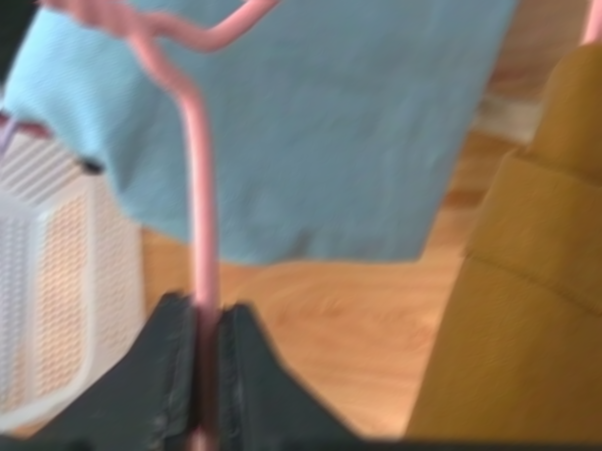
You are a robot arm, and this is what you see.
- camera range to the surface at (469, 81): 17.6 inches
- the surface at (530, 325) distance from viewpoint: 7.9 inches
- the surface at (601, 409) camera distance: 8.1 inches
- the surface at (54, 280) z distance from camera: 35.5 inches
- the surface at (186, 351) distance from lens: 4.2 inches
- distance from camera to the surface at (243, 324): 4.7 inches
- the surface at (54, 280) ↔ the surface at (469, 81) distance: 24.4 inches
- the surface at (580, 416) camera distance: 8.0 inches
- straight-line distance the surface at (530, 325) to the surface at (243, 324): 4.2 inches
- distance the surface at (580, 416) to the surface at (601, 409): 0.3 inches
